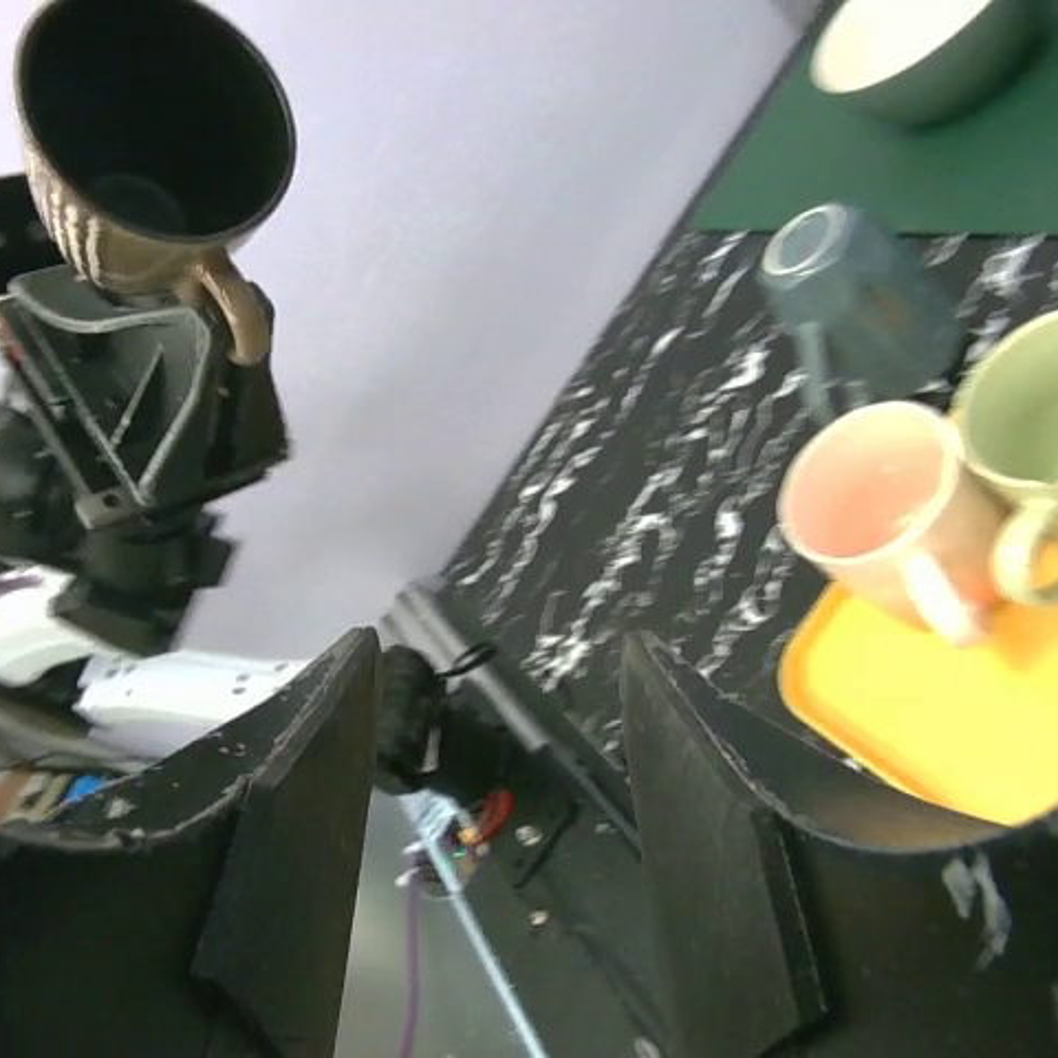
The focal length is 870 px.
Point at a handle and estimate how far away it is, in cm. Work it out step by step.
Pixel: (948, 616)
Edges: (905, 563), (976, 641)
Size in pixels = √((976 - 905)² + (641 - 563)²) = 105 px
True size ≈ 4.3 cm
Distance from the camera = focal length · true size / size in pixels = 870 · 4.3 / 105 = 35.6 cm
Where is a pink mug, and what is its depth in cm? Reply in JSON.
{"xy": [884, 508], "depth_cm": 45.0}
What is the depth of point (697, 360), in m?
0.712
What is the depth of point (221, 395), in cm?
27.4
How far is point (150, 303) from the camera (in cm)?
25.8
